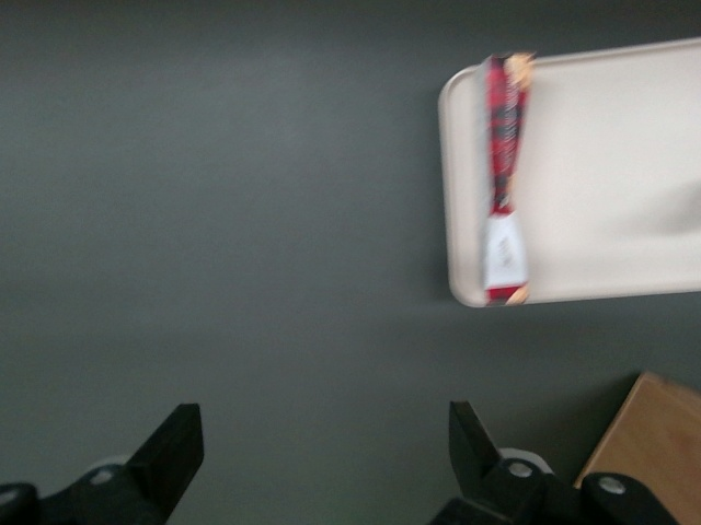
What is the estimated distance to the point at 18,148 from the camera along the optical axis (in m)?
0.521

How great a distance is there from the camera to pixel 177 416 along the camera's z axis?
135 mm

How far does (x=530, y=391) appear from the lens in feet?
1.756

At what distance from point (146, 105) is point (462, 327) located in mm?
464

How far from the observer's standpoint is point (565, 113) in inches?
18.22

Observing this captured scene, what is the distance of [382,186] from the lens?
497 millimetres

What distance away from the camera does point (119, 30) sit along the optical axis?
1.583ft

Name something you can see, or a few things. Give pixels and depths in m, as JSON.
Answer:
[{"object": "cookie box", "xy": [504, 175], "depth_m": 0.420}]

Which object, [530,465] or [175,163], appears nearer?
[530,465]

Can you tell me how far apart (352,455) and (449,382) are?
0.169m

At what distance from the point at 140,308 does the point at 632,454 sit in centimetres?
62.1

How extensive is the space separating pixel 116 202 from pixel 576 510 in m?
0.570

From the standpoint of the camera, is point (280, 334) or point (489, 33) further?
point (280, 334)

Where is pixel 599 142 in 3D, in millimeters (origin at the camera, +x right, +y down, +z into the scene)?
(272, -139, 467)

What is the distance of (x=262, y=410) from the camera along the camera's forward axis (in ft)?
1.883

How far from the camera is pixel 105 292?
55.4 centimetres

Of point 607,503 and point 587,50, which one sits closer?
point 607,503

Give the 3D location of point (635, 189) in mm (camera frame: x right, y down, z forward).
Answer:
(317, -89, 475)
